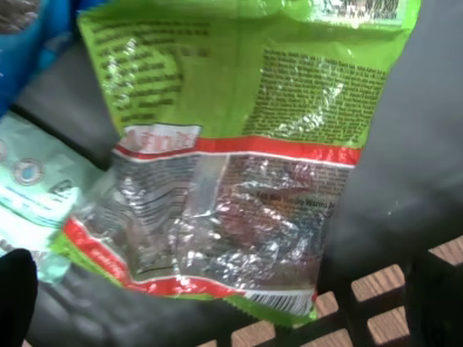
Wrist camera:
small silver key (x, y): No small silver key visible.
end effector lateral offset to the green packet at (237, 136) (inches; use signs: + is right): 0.4
